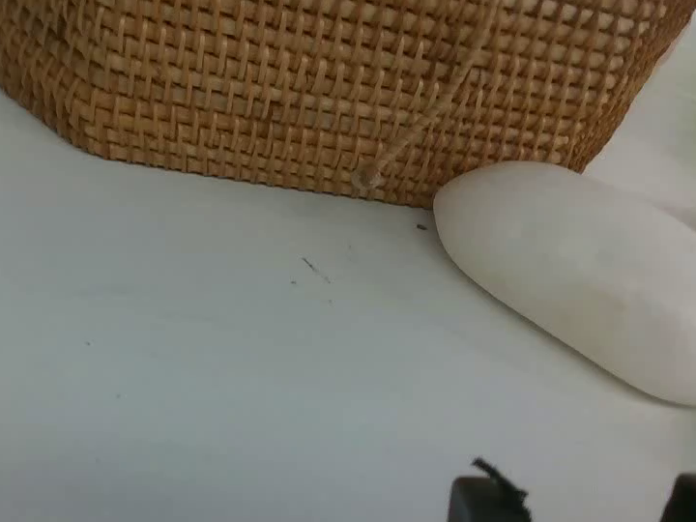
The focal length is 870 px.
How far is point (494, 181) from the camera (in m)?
0.32
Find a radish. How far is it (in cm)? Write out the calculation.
Pixel: (579, 255)
Edge pixels: (563, 341), (650, 206)
Apparent size = √((650 - 563)² + (341 - 206)²) = 161 px
Physical size ≈ 5.5 cm
Depth = focal length × physical size / apparent size = 870 × 5.5 / 161 = 29.7 cm
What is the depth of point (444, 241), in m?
0.34
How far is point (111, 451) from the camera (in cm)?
23.5
